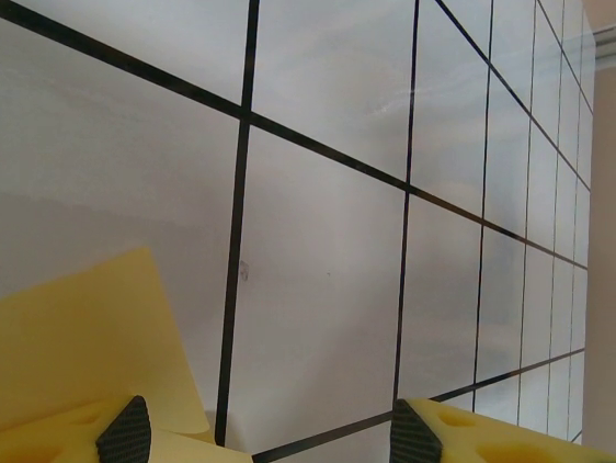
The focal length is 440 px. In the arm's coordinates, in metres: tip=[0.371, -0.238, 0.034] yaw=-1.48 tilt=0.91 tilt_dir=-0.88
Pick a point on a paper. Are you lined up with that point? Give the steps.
Paper: pixel (35, 345)
Spot straight below the gripper: (194, 392)
Gap right in the picture ≈ -0.038 m
Gap up in the picture ≈ 0.017 m
Picture right, in the arm's axes = (cos(yaw), sin(yaw)) = (cos(-1.48), sin(-1.48)) = (0.091, -0.996)
Picture up, in the arm's axes = (-sin(yaw), cos(yaw)) = (0.996, 0.091)
Move = gap right · picture right + gap up · picture up = -0.038 · (0.091, -0.996) + 0.017 · (0.996, 0.091) = (0.013, 0.039) m
New position = tip + move = (0.371, -0.238) + (0.013, 0.039) = (0.384, -0.199) m
Length of the move = √(0.013² + 0.039²) = 0.041 m
Lined up (within 0.02 m)? 0.041 ≥ 0.02, so no
